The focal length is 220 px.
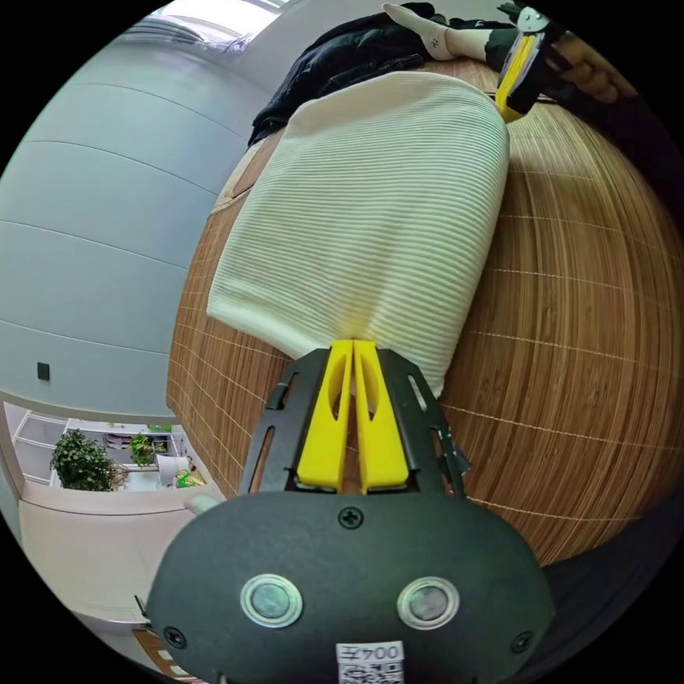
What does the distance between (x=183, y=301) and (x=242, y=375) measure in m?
0.877

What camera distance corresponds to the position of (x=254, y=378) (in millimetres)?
529

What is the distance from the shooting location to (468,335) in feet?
0.843

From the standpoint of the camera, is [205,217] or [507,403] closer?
[507,403]

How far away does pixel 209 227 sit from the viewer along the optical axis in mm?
1071

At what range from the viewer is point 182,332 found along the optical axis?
3.363ft

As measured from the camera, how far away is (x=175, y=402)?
992 millimetres

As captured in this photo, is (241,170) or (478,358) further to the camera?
(241,170)

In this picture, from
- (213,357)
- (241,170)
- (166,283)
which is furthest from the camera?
(166,283)

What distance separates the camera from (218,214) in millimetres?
1015

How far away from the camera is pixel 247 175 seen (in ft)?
3.026

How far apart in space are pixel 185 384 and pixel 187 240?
5.221 feet

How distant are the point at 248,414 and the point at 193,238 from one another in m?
2.068

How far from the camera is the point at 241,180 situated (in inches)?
37.37

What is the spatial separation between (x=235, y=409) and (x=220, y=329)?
0.960ft

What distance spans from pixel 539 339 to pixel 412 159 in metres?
0.265

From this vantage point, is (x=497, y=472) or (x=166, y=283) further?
(x=166, y=283)

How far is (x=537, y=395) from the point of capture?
19.4 centimetres

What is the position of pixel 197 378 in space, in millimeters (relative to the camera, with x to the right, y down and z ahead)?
(-607, 146, 796)

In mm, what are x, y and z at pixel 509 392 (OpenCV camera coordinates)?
(206, 62, 215)

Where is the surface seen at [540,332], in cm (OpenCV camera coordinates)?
(24.6, -1.4, 20.1)

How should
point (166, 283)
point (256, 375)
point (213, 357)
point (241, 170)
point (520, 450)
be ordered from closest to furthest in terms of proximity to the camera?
point (520, 450) < point (256, 375) < point (213, 357) < point (241, 170) < point (166, 283)

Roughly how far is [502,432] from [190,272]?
1484 mm
